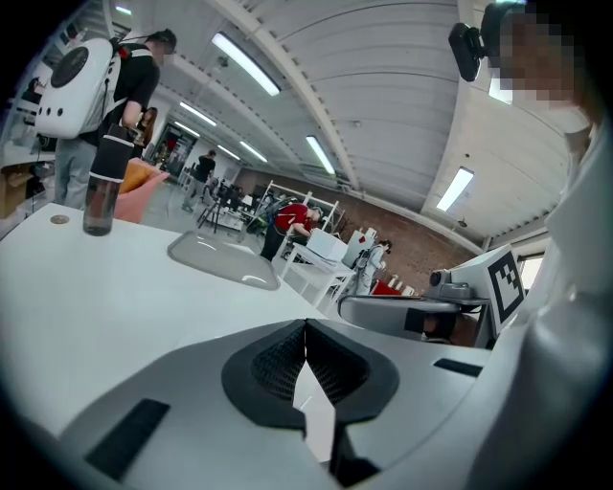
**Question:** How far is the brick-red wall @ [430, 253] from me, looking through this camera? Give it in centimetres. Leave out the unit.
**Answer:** 285

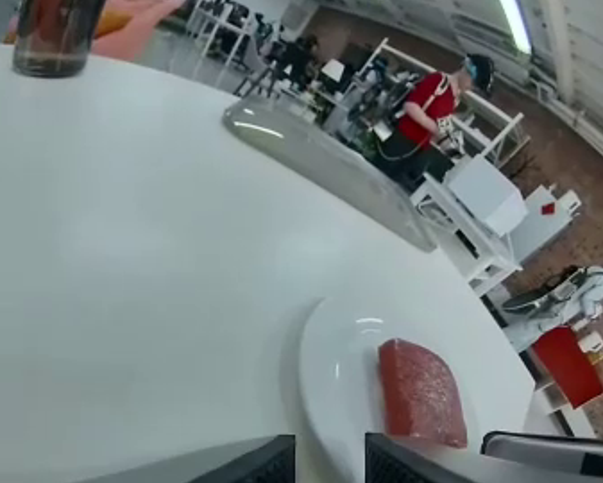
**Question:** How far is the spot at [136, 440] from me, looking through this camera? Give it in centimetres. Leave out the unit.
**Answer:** 7

